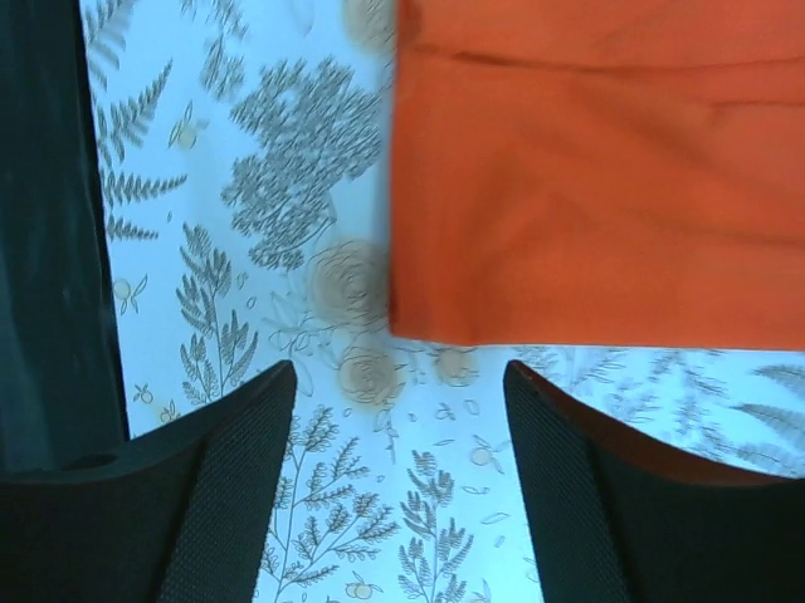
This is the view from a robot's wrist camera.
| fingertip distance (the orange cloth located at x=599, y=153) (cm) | 11.6 |
